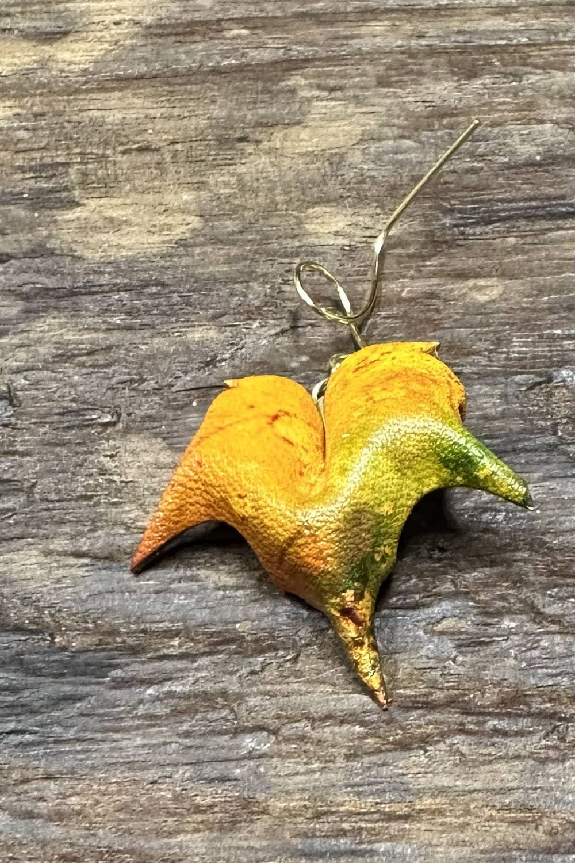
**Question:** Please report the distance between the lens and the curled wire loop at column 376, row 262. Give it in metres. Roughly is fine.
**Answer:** Depth: 0.14 metres.

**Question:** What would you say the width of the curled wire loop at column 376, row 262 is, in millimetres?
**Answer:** I'd estimate 9 millimetres.

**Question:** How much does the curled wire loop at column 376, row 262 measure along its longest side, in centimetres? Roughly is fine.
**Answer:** It's about 3 centimetres long.

